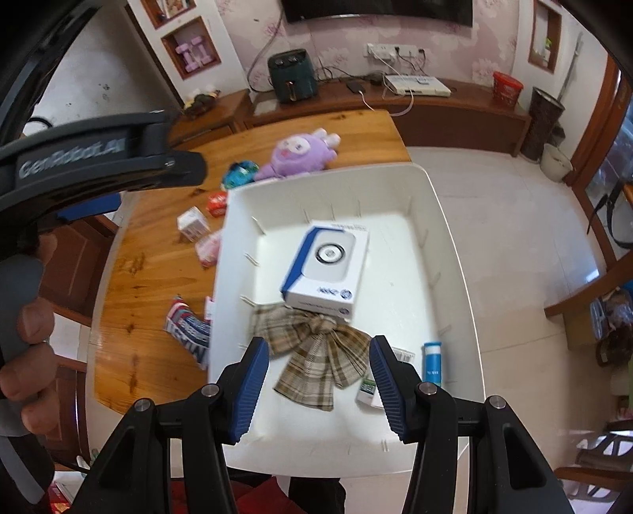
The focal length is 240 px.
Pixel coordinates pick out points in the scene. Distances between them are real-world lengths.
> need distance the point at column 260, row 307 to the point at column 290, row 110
1171 millimeters
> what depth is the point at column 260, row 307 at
293 millimeters
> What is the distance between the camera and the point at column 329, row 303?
241 millimeters
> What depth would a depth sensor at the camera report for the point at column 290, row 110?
1037 millimeters
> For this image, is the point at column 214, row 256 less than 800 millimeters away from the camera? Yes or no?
yes
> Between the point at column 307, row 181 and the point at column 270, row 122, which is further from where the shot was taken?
the point at column 270, row 122
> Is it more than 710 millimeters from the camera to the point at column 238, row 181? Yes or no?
no
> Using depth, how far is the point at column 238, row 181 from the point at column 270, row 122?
993 millimeters
